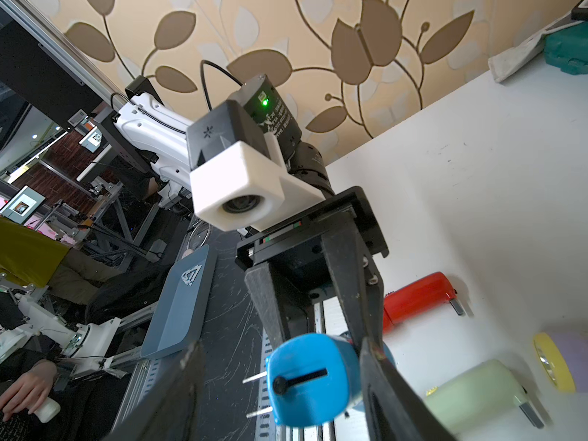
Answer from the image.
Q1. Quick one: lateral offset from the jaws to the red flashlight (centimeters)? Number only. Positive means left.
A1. -19.3

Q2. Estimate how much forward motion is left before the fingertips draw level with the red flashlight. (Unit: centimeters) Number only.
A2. 18.3

